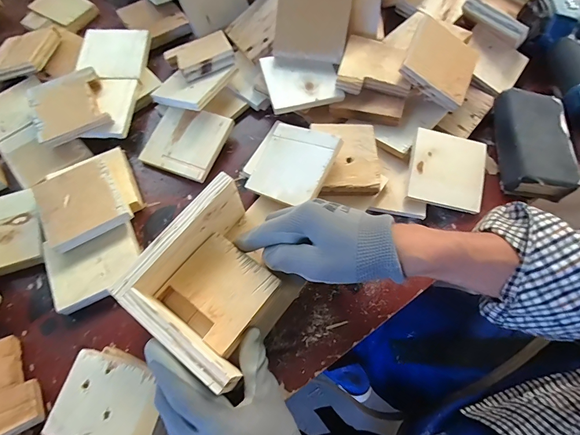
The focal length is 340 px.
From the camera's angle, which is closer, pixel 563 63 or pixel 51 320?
pixel 51 320

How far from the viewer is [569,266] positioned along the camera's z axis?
0.853ft

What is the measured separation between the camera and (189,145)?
422mm

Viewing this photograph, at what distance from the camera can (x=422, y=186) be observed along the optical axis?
1.286 feet

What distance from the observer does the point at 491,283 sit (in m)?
0.29

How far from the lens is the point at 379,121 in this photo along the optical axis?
425 millimetres

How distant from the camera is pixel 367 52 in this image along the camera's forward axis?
43.0 cm

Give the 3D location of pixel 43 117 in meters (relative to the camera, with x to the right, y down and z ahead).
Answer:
(-0.299, -0.121, 0.409)

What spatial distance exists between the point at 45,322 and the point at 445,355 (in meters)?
0.48

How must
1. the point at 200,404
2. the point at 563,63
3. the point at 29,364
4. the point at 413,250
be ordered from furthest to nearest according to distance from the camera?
1. the point at 563,63
2. the point at 29,364
3. the point at 413,250
4. the point at 200,404

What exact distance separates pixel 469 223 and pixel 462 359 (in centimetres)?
17.7

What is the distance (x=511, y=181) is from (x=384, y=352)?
11.01 inches

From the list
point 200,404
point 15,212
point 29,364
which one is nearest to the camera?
point 200,404

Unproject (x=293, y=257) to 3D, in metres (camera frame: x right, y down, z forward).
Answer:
(0.003, 0.035, 0.298)

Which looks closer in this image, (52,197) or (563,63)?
(52,197)

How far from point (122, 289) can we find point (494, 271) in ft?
1.01

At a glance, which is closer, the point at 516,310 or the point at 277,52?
the point at 516,310

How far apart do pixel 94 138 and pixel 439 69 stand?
0.44 metres

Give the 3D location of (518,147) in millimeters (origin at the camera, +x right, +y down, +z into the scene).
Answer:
(269, -82, 396)

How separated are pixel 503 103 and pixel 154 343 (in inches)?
19.00

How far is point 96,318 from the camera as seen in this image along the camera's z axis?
366 mm

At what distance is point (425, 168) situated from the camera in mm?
398

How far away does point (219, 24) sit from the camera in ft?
1.63
